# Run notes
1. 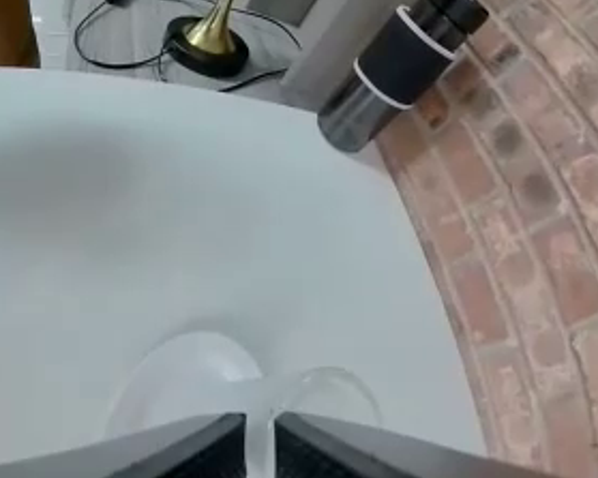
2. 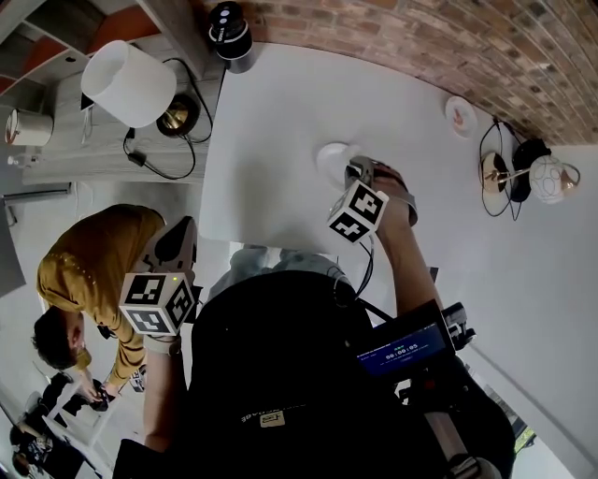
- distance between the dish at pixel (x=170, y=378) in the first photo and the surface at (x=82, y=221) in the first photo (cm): 14.2
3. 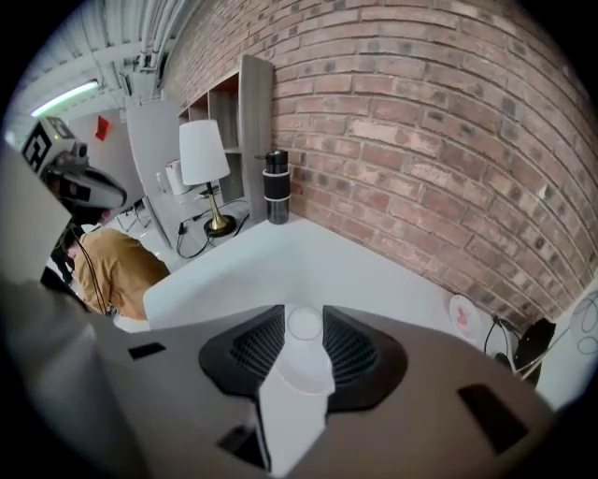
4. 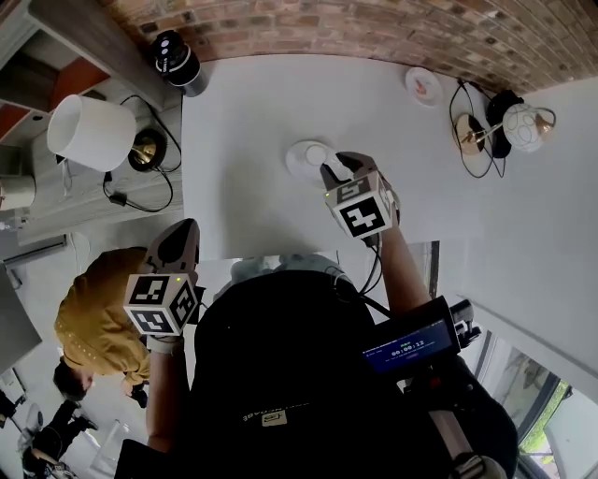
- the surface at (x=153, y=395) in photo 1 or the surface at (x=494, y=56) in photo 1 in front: surface at (x=153, y=395) in photo 1
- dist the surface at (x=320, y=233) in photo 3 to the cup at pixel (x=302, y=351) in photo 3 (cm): 37.3
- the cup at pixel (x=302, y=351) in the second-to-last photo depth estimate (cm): 22.0
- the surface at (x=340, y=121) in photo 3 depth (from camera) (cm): 31.9
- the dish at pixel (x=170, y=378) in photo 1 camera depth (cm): 20.7
